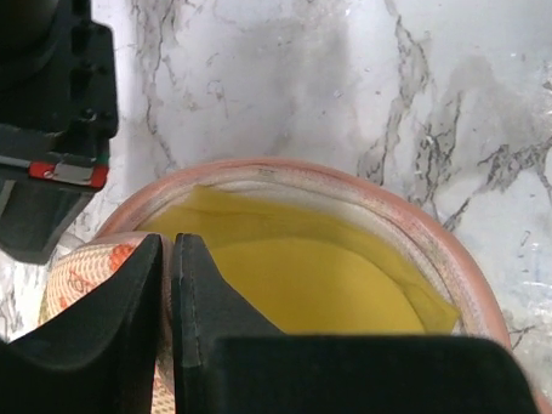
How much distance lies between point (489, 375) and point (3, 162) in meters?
0.12

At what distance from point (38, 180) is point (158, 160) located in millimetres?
135

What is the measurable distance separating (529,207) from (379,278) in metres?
0.07

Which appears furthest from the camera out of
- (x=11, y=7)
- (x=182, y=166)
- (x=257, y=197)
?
(x=182, y=166)

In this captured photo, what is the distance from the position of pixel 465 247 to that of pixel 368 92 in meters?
0.08

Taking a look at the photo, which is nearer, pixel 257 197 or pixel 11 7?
pixel 11 7

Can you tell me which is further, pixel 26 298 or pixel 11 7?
pixel 26 298

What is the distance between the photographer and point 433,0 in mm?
230

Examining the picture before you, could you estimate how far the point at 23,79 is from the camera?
0.12 metres

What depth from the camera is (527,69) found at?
22.3 centimetres

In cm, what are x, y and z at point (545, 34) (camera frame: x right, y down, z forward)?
(10.5, -6.8, 22.1)

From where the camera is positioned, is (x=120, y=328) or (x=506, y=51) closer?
(x=120, y=328)

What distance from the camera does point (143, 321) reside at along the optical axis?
83mm

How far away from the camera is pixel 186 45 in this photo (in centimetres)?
25.7

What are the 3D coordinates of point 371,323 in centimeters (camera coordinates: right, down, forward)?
(3.6, 4.4, 21.1)

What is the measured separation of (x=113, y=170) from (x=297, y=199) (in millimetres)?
113

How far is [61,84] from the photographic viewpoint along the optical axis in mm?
127

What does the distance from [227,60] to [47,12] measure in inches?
5.59

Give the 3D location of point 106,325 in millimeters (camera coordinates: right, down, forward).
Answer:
(-27, 19, 80)

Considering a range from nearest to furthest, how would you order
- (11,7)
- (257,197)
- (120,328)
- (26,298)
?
(120,328) → (11,7) → (257,197) → (26,298)

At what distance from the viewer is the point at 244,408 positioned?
0.102 feet

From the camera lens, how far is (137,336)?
7.6 cm

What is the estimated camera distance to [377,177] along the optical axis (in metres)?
0.24
